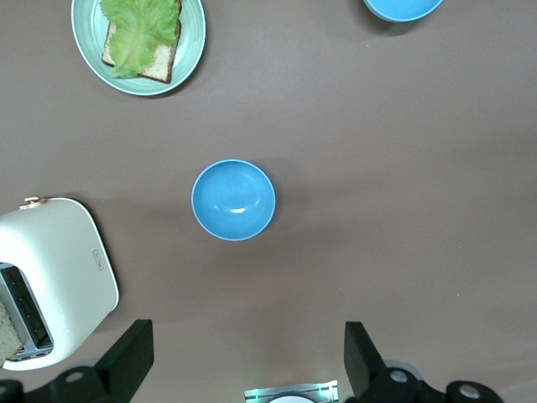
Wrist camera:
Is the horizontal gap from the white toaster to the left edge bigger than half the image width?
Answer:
no
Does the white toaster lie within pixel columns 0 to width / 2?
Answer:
yes
